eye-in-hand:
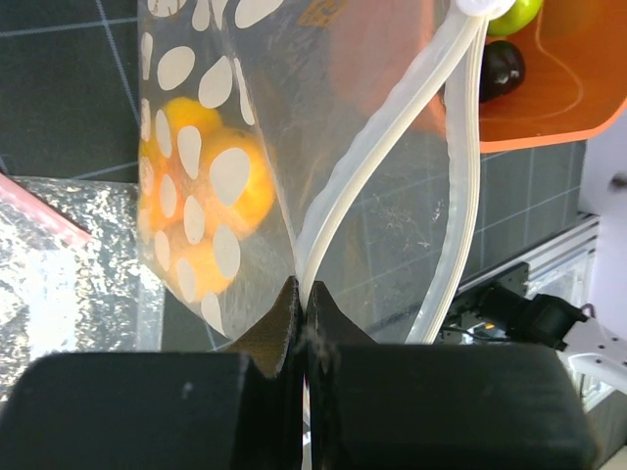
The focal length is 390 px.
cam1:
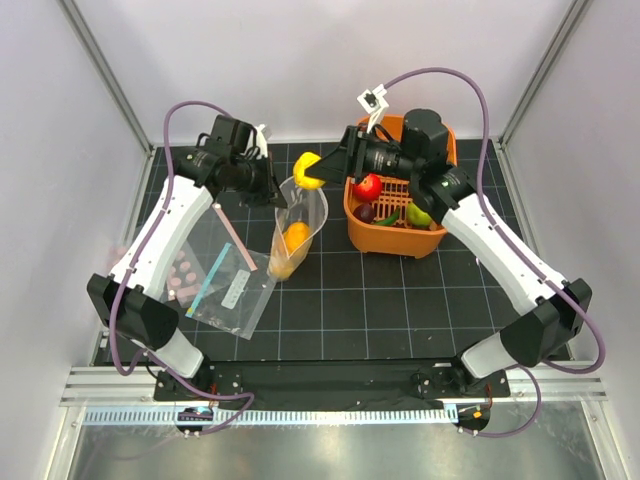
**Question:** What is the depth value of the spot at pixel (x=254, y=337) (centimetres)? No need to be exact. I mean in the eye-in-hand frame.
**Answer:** 9 centimeters

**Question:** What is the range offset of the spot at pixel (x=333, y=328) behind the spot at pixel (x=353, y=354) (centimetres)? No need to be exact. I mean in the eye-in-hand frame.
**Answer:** 6 centimeters

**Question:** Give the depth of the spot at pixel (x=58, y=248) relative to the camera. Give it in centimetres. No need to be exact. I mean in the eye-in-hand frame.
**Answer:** 32 centimeters

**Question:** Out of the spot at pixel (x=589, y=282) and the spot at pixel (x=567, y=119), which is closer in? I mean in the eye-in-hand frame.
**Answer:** the spot at pixel (x=567, y=119)

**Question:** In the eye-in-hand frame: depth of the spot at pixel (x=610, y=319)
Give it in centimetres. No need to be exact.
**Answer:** 78 centimeters

